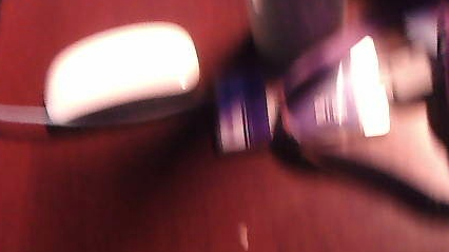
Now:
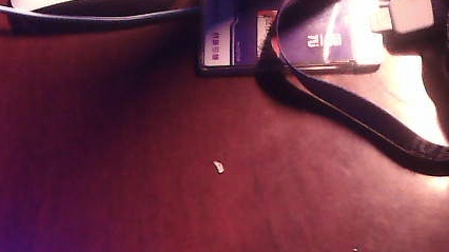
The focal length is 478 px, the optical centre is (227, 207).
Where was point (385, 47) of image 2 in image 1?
[390, 110]
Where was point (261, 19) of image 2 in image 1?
[270, 101]
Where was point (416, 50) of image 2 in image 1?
[420, 109]
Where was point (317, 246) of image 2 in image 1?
out of view
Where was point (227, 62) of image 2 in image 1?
[242, 143]
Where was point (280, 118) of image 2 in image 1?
[297, 186]
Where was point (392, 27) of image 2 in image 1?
[394, 92]
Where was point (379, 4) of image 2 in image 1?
[381, 72]
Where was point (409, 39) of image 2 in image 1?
[411, 100]
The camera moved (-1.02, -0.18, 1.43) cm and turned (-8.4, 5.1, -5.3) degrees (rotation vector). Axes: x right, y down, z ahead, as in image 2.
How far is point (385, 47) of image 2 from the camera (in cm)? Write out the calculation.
Match in image 1: (390, 110)
Lens distortion: small
Corrected for the turn = (390, 110) rotated by (8.4, -5.1, 5.3) degrees = (361, 52)
Shift in x = 361 - 385 = -24 px
Pixels from centre = 361 - 227 = 134 px
Depth = (focal length · move right - pixels from centre · move ahead) / shift = (478 · (-1.02) - 134 · 1.43) / (-24) = (-487.56 - 191.62) / (-24) = -679.18 / (-24) = 28.3 cm
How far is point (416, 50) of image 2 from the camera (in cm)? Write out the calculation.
Match in image 1: (420, 109)
Lens distortion: small
Corrected for the turn = (420, 109) rotated by (8.4, -5.1, 5.3) degrees = (390, 55)
Shift in x = 390 - 416 = -26 px
Pixels from centre = 390 - 227 = 163 px
Depth = (focal length · move right - pixels from centre · move ahead) / shift = (478 · (-1.02) - 163 · 1.43) / (-26) = (-487.56 - 233.09) / (-26) = -720.65 / (-26) = 27.7 cm
